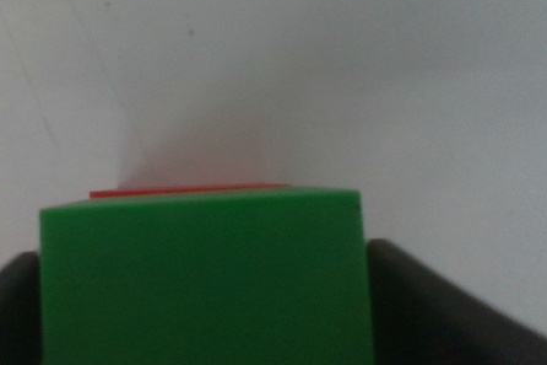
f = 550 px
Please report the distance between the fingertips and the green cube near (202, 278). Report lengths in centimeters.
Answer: 3.8cm.
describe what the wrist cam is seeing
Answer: A close-up of a green block between two blurry dark gripper fingers, with a thin red edge showing behind it against a pale surface.
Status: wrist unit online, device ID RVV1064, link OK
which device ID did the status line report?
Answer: RVV1064
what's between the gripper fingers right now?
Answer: A green block
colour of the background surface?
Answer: White or light grey
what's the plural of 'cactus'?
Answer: Cacti (or cactuses)
